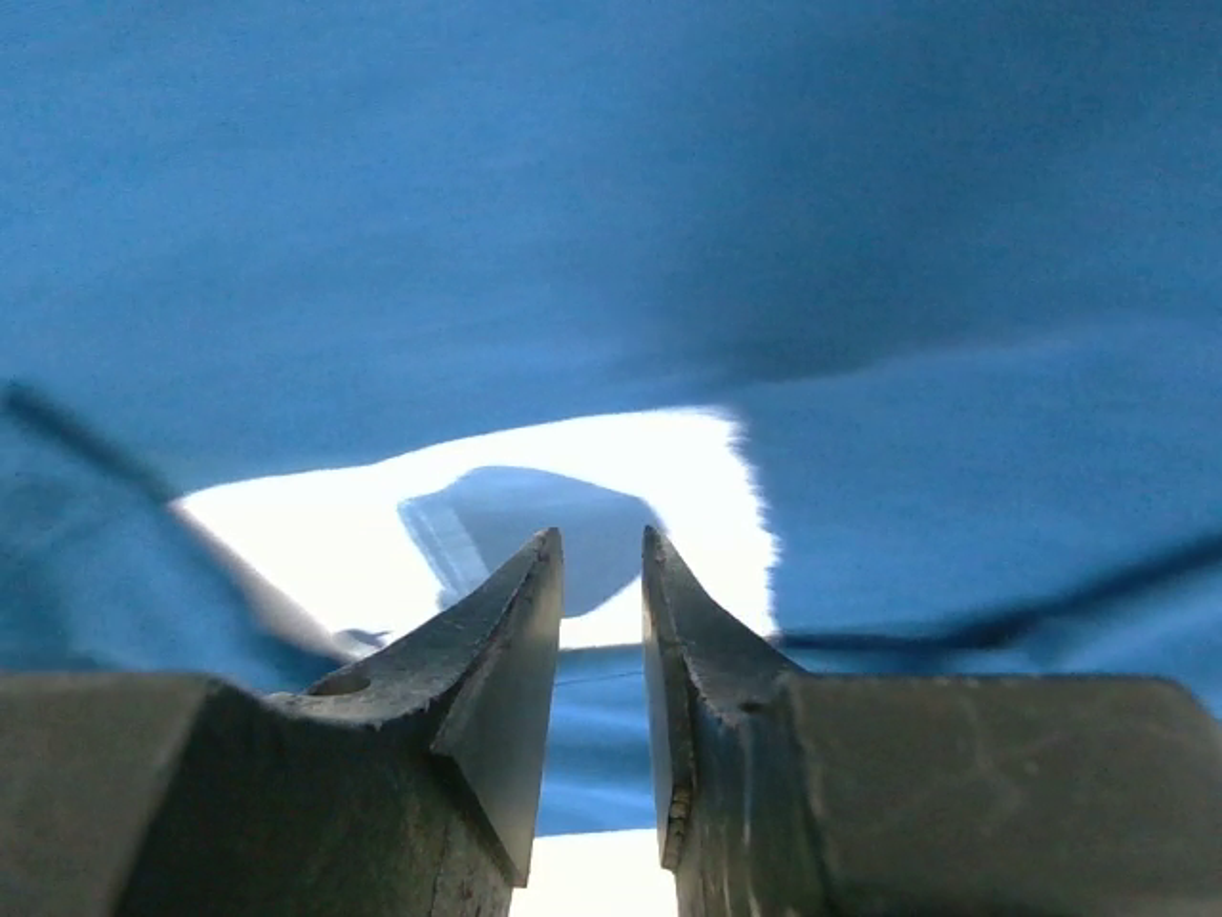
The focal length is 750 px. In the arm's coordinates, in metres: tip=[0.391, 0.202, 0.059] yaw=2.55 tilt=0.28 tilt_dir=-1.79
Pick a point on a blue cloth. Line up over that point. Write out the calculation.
Blue cloth: at (909, 234)
Spot straight below the gripper: (624, 433)
Gap right in the image ≈ 0.058 m
Gap up in the image ≈ 0.051 m
Image right, in the arm's axes = (cos(yaw), sin(yaw)) = (cos(2.55), sin(2.55)) = (-0.830, 0.558)
Image up, in the arm's axes = (-sin(yaw), cos(yaw)) = (-0.558, -0.830)
Move = gap right · image right + gap up · image up = 0.058 · (-0.830, 0.558) + 0.051 · (-0.558, -0.830) = (-0.077, -0.010) m
New position = tip + move = (0.391, 0.202) + (-0.077, -0.010) = (0.314, 0.192) m
Distance to move = √((-0.077)² + (-0.010)²) = 0.078 m
Lined up already (within 0.02 m)? 0.078 ≥ 0.02, so no
